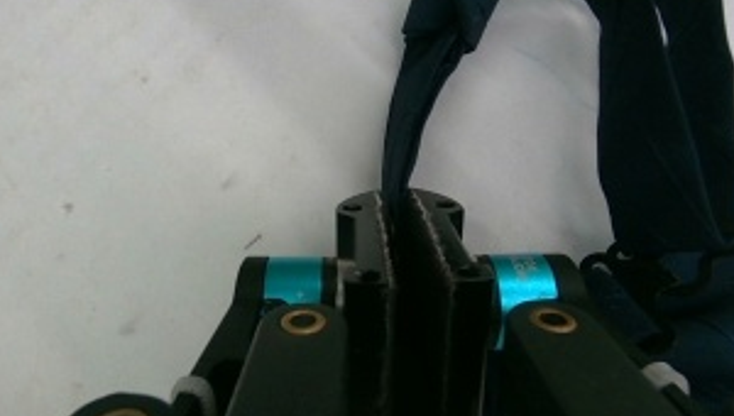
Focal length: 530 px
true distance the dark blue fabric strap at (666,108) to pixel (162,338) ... 10.7 cm
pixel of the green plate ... Not visible
